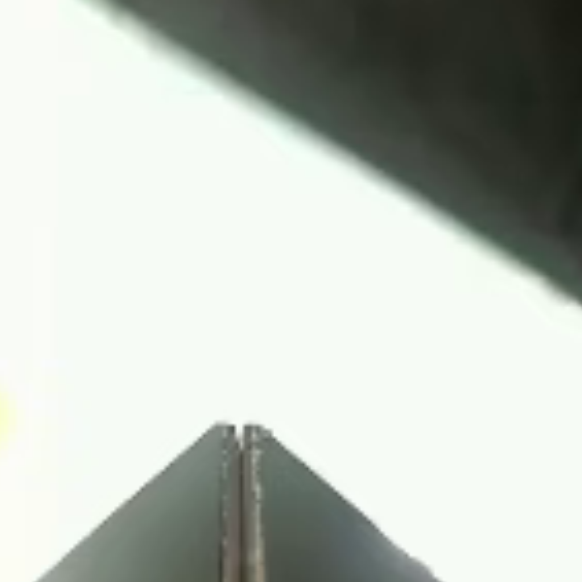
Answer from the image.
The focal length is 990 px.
Query: Depth of point (x=385, y=154) minus depth of point (x=138, y=6) (centimeters)?
Result: 4.9
Query: From where this photo was taken, how far away is point (x=208, y=319) (centimeters)?
Result: 33.6
Query: From where this photo was taken, how far away is point (x=295, y=282) (centimeters)?
Result: 35.2
Query: From where this photo was taken, how far away is point (x=55, y=270) (centimeters)?
Result: 30.8
Query: Point (x=233, y=92) is less than 60 cm from camera, true? Answer yes or no.
Result: yes
Query: How far into the scene is point (x=456, y=208), counting from the camera (centimeters)?
Result: 38.3
